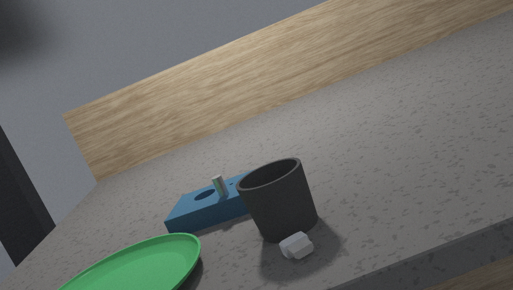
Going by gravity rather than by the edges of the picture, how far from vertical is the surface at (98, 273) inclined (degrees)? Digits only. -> 66
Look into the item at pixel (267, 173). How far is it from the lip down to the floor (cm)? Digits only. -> 5.5
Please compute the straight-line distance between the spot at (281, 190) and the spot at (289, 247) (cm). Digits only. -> 5.5
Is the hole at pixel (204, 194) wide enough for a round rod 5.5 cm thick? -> no
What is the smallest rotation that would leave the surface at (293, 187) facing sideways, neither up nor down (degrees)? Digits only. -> 5
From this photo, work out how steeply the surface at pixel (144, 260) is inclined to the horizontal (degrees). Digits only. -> 0
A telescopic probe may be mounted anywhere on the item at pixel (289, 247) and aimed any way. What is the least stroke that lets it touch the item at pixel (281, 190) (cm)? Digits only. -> 1.3
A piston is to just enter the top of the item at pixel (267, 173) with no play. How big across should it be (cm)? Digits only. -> 6.4
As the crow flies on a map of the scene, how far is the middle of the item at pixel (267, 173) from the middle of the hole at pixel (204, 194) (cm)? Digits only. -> 17.8
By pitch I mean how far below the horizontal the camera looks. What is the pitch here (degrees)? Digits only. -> 13
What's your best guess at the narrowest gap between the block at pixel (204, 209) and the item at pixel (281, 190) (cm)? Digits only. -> 2.9
